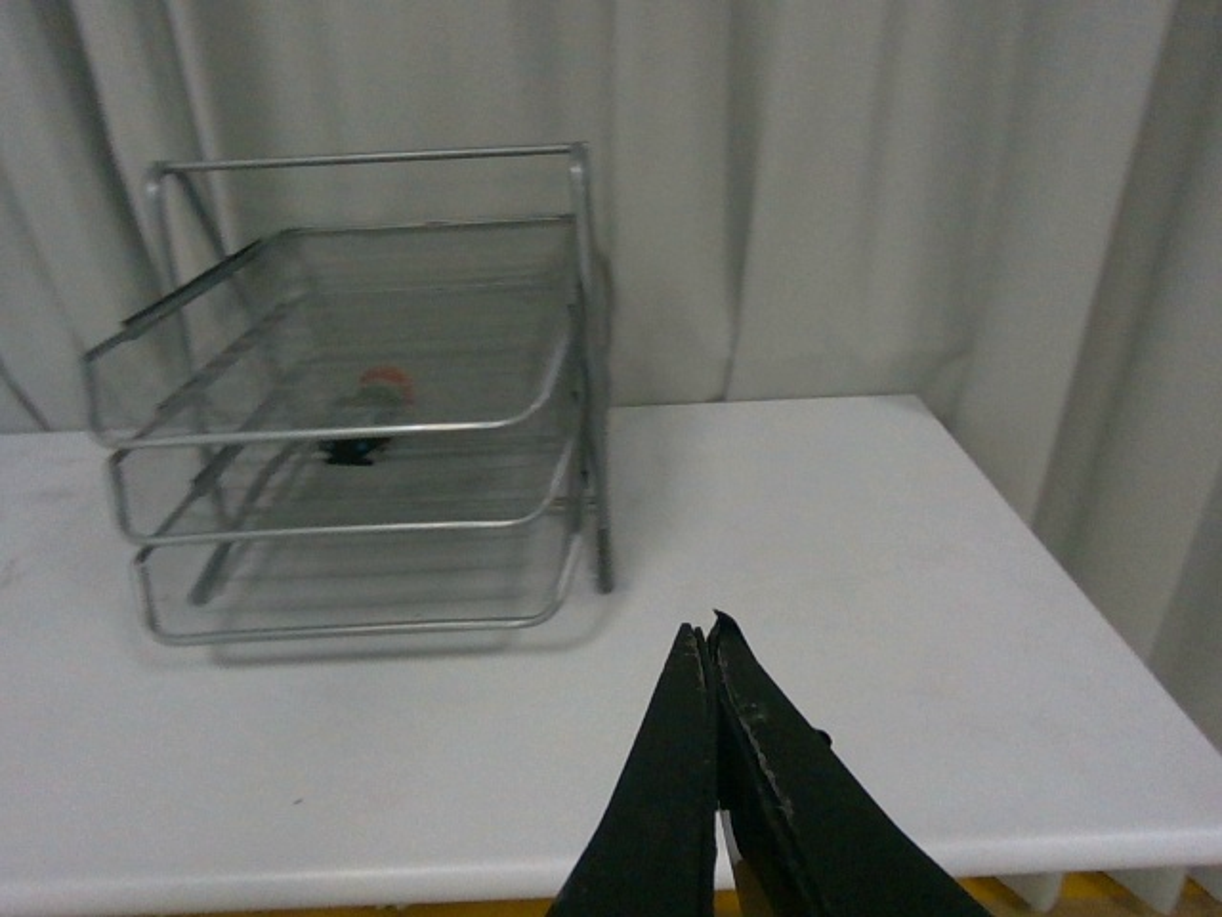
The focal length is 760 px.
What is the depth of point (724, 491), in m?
0.605
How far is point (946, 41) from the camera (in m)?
0.560
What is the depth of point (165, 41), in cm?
53.1
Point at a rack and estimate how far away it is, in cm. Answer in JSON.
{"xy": [319, 478], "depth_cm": 63.8}
